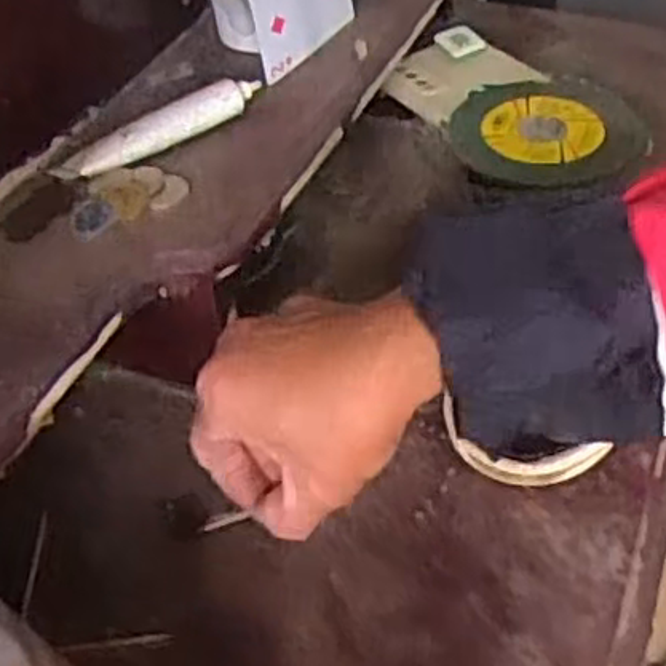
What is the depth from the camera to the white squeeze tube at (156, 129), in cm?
50.6
